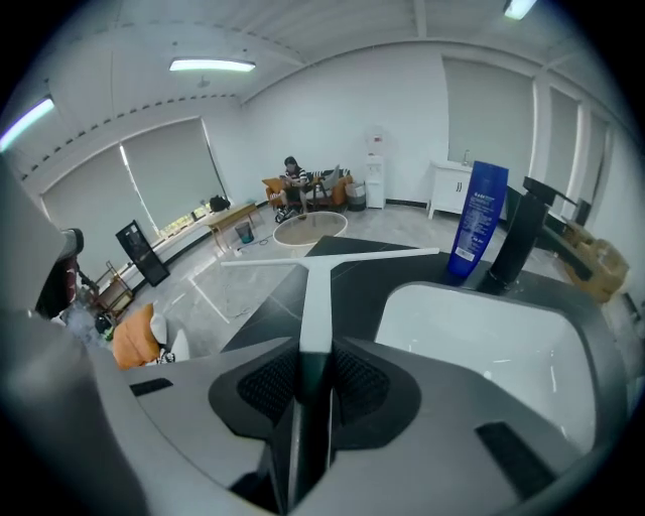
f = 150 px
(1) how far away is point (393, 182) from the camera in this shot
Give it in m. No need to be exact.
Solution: approx. 2.23 m
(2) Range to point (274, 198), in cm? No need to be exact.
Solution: approx. 283 cm
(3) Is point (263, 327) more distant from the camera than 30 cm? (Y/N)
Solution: N
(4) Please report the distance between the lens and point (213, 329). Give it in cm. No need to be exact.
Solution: approx. 108 cm
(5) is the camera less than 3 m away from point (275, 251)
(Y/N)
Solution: Y
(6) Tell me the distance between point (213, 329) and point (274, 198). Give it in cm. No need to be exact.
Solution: approx. 254 cm
